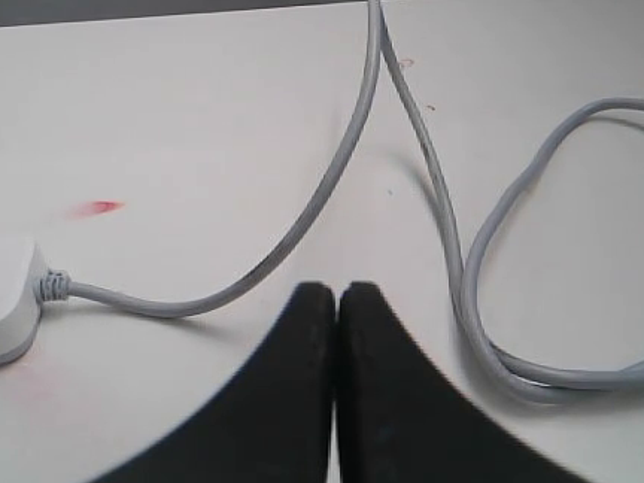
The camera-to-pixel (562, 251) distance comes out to 15.4 inches.
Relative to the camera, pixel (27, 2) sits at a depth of 36.5 inches.
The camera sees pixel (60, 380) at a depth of 13.8 inches.
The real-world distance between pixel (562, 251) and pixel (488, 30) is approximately 10.8 inches.
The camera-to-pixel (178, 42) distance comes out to 24.7 inches.
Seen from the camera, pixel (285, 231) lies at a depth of 16.5 inches.
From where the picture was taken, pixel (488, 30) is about 23.5 inches away.
